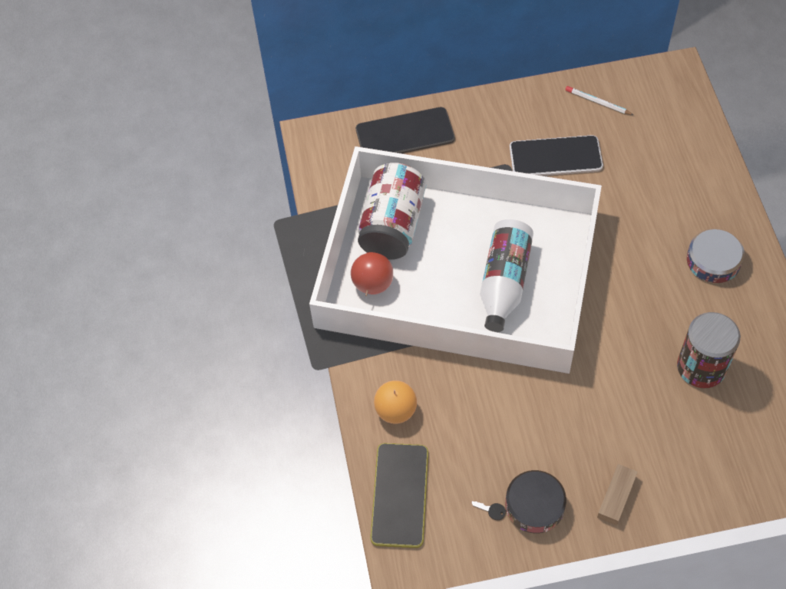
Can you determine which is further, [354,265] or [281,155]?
[281,155]

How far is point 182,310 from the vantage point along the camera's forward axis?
2.789 metres

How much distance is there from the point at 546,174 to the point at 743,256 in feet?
1.139

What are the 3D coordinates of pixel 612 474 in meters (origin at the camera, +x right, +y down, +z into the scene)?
(0.319, 0.261, 1.814)

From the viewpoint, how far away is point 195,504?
100.77 inches

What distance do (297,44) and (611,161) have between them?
57.8 centimetres

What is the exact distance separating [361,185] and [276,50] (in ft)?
0.997

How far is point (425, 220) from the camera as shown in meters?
2.042

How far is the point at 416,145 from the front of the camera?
2.113 metres

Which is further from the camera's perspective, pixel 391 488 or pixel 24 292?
pixel 24 292

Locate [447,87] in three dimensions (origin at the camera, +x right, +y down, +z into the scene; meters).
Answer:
(0.102, -0.391, 2.359)

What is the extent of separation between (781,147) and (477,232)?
124.1 centimetres

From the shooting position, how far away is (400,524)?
1.778 metres

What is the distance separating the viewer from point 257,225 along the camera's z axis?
9.508ft

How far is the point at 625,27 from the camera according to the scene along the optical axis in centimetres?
231.4

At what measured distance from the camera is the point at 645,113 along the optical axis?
214.1cm
